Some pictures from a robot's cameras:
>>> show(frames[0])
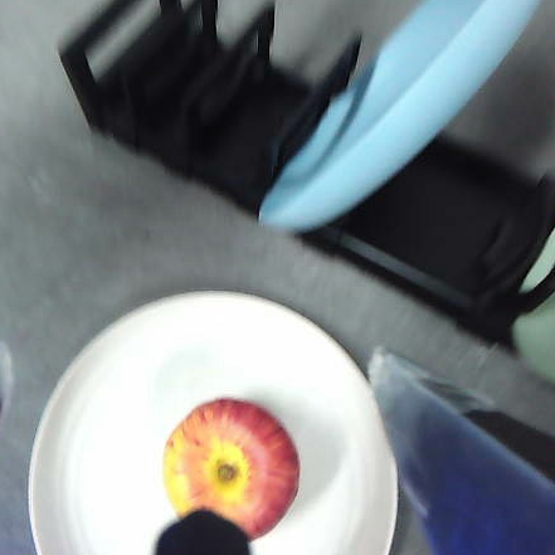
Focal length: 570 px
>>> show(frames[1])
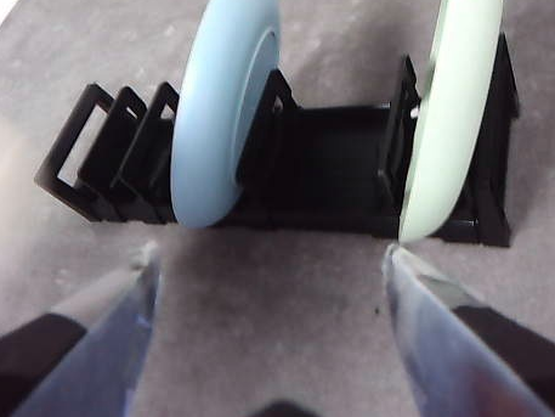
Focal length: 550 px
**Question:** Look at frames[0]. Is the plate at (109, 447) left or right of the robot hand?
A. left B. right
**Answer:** A

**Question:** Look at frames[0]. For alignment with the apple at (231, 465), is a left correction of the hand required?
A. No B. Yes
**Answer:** A

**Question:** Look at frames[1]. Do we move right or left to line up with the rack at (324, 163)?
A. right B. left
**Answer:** A

